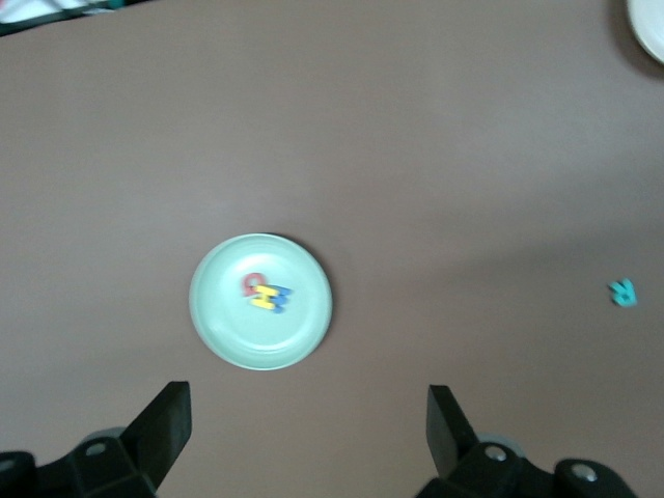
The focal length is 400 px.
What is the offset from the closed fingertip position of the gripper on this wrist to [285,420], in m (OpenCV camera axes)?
(-0.066, 0.195, 0.452)

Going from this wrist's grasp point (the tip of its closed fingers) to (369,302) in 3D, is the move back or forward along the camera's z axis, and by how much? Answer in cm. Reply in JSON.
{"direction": "forward", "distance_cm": 42.7}

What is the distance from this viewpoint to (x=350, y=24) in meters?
0.552

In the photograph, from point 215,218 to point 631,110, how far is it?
0.601 m

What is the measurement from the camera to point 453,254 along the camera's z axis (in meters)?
0.578

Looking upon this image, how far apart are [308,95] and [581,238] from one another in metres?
0.436

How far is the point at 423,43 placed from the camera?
1.806 feet

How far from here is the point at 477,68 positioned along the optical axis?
55.1cm

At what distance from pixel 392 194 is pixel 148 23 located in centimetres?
42.2

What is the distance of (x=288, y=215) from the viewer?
1.914 feet

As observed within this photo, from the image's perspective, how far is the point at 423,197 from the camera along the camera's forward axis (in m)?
0.572

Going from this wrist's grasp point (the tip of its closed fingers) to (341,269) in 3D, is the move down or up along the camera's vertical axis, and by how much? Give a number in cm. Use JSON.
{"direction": "up", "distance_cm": 3.9}

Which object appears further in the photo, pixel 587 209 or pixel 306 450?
pixel 306 450

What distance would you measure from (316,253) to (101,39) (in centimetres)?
43.5

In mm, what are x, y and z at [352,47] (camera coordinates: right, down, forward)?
(24, -286, 555)

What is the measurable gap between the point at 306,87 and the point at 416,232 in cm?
25.7

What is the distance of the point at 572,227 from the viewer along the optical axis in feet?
1.859

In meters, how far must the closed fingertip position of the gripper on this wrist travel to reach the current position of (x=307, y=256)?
0.407

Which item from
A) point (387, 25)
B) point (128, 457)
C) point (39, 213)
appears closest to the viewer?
point (128, 457)

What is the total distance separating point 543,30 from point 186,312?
64.5cm

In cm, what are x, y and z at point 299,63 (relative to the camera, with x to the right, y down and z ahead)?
(-5.0, -26.5, 56.1)

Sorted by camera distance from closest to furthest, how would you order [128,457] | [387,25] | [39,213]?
[128,457] < [387,25] < [39,213]

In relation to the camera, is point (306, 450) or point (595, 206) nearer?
point (595, 206)

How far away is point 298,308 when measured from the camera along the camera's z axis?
590mm

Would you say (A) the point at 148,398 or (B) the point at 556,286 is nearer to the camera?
(B) the point at 556,286

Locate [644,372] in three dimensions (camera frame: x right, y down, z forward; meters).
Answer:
(0.454, 0.175, 0.584)

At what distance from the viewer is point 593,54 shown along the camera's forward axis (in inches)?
21.34
